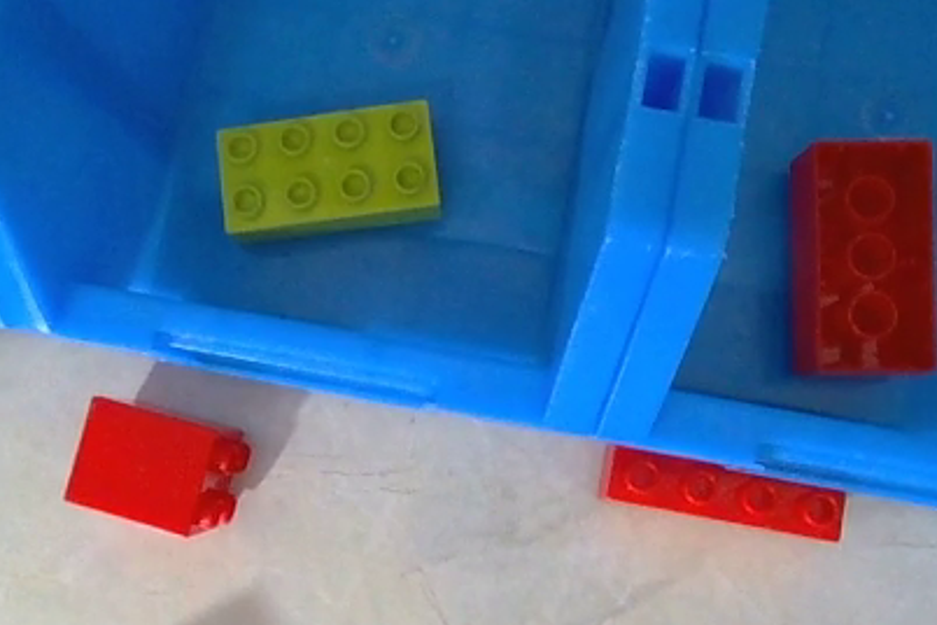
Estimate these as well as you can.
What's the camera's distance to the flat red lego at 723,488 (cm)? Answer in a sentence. In camera coordinates, the flat red lego at 723,488 has a depth of 25.1 cm.
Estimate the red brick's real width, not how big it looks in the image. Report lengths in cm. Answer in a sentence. The width across the red brick works out to 3.2 cm.
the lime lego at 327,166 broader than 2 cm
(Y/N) Y.
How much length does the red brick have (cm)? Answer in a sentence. The object referred to as the red brick is roughly 4.9 cm long.
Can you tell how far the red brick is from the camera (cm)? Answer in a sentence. From where the picture was taken, the red brick is about 25.8 cm away.
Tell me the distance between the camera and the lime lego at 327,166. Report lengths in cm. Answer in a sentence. From the lens, the lime lego at 327,166 is about 26.9 cm away.
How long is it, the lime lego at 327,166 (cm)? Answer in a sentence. The true length of the lime lego at 327,166, not its pixel size, is 6.4 cm.
